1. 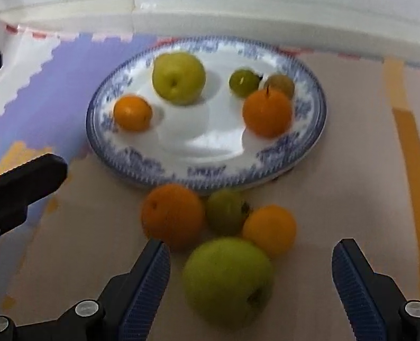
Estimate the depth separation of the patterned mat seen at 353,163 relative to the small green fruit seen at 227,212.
44 mm
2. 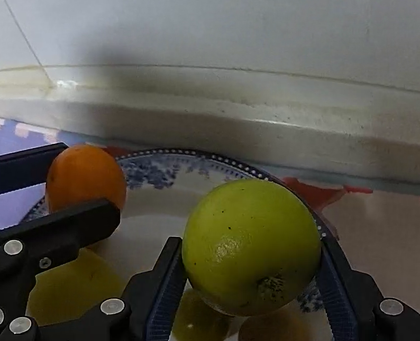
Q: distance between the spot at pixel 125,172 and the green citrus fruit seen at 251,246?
126 mm
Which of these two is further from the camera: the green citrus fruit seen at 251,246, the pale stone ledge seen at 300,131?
The pale stone ledge
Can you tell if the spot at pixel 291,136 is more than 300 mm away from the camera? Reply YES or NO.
NO
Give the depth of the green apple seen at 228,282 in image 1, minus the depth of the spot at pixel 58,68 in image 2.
-56 mm
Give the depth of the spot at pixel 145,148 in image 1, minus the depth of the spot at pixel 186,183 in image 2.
79 mm
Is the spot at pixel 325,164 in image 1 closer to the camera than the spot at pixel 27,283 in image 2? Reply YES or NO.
NO
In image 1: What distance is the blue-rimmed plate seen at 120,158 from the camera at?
249 mm
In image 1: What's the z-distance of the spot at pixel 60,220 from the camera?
230 mm
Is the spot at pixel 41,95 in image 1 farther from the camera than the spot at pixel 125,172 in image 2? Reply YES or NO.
YES
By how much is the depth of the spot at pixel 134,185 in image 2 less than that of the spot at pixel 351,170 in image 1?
47 mm
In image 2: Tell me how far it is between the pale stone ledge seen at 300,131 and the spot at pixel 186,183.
70 mm
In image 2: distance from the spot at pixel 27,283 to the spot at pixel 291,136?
132 mm
